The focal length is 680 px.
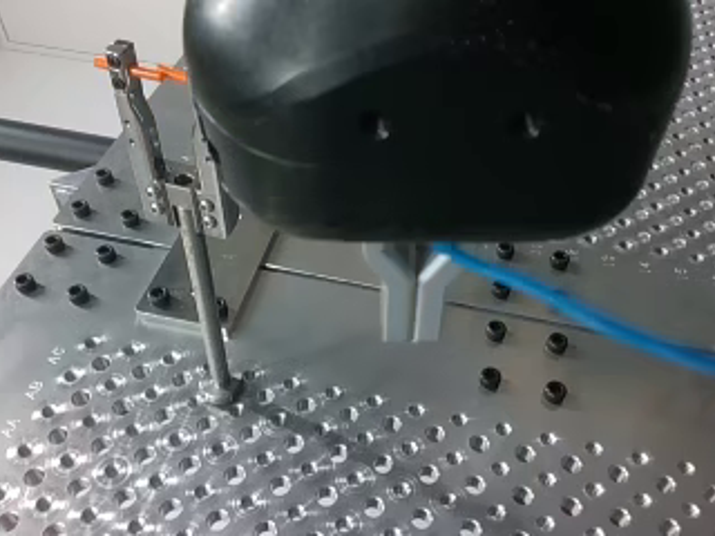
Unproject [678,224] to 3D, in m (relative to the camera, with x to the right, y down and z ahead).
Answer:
(0.193, -0.026, 0.412)

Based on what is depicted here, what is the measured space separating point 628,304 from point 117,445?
264 mm

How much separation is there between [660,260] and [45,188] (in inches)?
55.09

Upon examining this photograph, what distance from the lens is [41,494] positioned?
10.92 inches

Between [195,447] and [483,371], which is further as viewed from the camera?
[483,371]

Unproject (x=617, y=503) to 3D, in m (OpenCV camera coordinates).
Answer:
(0.109, 0.099, 0.284)

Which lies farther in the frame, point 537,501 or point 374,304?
point 374,304

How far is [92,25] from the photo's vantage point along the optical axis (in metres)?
1.72

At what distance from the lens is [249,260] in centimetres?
37.0

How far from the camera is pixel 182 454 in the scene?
0.29m

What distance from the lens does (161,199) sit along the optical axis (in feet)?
0.76

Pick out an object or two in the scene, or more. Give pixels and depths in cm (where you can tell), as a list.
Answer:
- blue cable (617, 331)
- clip post (197, 278): 25.8 cm

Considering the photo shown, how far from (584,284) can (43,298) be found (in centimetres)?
28.5

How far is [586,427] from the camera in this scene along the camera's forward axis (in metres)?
0.31

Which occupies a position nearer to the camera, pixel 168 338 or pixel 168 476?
pixel 168 476

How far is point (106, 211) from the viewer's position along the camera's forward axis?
39.7cm

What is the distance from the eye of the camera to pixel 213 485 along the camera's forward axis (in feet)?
0.93

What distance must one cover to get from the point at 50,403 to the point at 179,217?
129 millimetres
